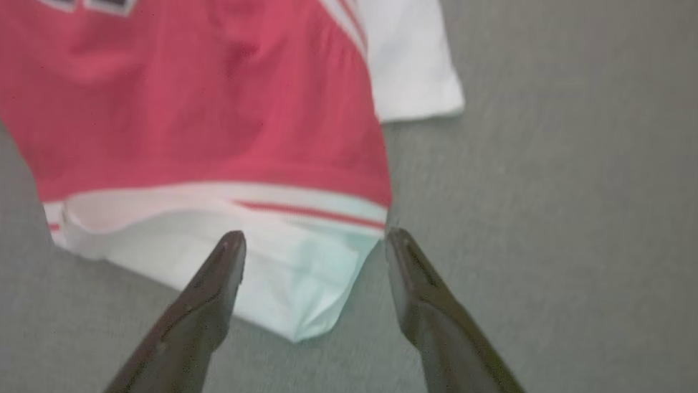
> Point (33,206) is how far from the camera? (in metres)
0.153 m
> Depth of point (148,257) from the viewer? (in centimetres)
15.6 cm
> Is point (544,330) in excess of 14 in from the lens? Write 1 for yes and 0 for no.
0
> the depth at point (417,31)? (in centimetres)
20.3 cm
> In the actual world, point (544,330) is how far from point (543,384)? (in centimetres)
2.9 cm
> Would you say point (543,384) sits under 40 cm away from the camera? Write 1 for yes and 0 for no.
1
